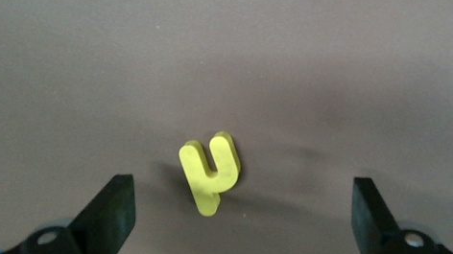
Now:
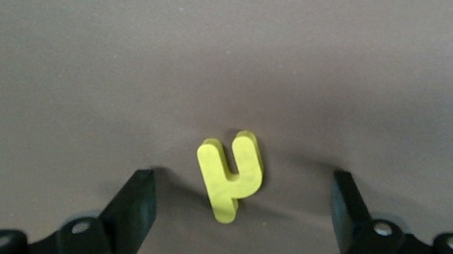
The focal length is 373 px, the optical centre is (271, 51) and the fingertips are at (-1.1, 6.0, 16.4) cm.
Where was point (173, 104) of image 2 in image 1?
[156, 112]
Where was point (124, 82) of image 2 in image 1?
[111, 95]
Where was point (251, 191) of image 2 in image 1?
[229, 185]
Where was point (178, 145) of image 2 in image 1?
[163, 146]
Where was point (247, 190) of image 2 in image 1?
[225, 185]
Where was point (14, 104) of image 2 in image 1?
[14, 120]
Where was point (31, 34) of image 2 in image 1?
[27, 57]
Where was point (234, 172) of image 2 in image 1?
[214, 169]
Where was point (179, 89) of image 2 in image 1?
[161, 98]
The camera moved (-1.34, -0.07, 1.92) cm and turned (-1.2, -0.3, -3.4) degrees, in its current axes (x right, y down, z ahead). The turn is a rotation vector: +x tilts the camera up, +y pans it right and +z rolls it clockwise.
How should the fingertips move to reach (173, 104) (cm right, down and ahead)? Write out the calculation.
Match in image 1: (156, 112)
Lens distortion: small
Corrected for the turn = (156, 112) rotated by (1.2, 0.3, 3.4) degrees = (155, 97)
Parallax in x = 155 - 173 = -18 px
Pixels from centre = 155 - 271 = -116 px
Depth = (focal length × move right - pixels from centre × move ahead) / parallax = (373 × (-1.34) - (-116) × 1.92) / (-18) = (-499.82 - (-222.72)) / (-18) = -277.1 / (-18) = 15.4 cm
Right of the camera = (x - centre x) × depth / focal length = (173 - 271) × 15.4 / 373 = -4.0 cm
Down from the camera = (y - centre y) × depth / focal length = (104 - 51) × 15.4 / 373 = 2.2 cm
Offset = (right, down, depth) - fingertips = (-4.0, 2.2, 15.4) - (-1.1, 6.0, 16.4) = (-2.9, -3.8, -1.0) cm
Would the fingertips close on that exact spot? no
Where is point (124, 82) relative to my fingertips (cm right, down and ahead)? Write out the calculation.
Match in image 1: (111, 95)
Lens distortion: small
Corrected for the turn = (111, 95) rotated by (1.2, 0.3, 3.4) degrees = (112, 78)
Parallax in x = 112 - 124 = -12 px
Pixels from centre = 112 - 271 = -159 px
Depth = (focal length × move right - pixels from centre × move ahead) / parallax = (373 × (-1.34) - (-159) × 1.92) / (-12) = (-499.82 - (-305.28)) / (-12) = -194.54 / (-12) = 16.2 cm
Right of the camera = (x - centre x) × depth / focal length = (124 - 271) × 16.2 / 373 = -6.4 cm
Down from the camera = (y - centre y) × depth / focal length = (82 - 51) × 16.2 / 373 = 1.3 cm
Offset = (right, down, depth) - fingertips = (-6.4, 1.3, 16.2) - (-1.1, 6.0, 16.4) = (-5.3, -4.7, -0.2) cm
Would the fingertips close on that exact spot? no
